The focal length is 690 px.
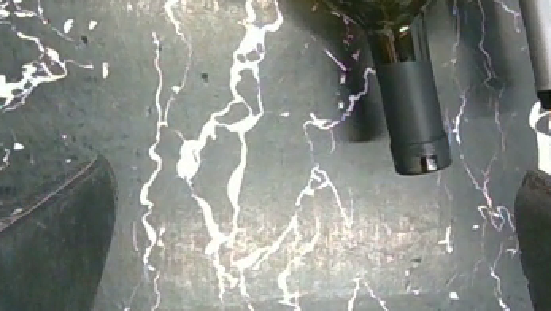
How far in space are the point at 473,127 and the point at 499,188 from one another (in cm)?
4.1

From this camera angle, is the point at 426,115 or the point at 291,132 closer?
the point at 426,115

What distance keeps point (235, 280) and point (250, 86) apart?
0.348 ft

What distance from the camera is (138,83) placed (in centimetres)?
36.2

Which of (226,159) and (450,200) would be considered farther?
(450,200)

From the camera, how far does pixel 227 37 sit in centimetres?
36.9

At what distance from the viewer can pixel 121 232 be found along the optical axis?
369 millimetres

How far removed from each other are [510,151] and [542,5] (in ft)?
0.331

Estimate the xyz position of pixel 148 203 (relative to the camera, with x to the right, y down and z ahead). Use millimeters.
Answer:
(-66, 25, 370)

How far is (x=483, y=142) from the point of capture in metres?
0.410

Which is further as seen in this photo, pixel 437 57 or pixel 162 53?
pixel 437 57

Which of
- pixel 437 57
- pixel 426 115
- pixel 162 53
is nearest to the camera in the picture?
pixel 426 115

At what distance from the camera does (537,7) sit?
0.351m

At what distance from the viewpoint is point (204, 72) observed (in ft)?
1.209

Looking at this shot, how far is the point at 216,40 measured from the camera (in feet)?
1.208

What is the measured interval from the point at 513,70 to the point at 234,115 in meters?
0.174

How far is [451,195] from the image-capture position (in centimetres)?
40.9

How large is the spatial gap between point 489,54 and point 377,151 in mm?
92

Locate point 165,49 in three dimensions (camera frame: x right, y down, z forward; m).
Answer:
(-0.057, -0.056, 0.363)

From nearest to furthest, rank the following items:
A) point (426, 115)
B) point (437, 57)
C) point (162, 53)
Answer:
point (426, 115)
point (162, 53)
point (437, 57)

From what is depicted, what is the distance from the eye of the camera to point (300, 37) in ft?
1.239

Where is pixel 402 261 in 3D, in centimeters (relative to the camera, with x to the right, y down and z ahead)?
(7.5, 6.1, 40.6)

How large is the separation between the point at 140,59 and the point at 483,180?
213 mm
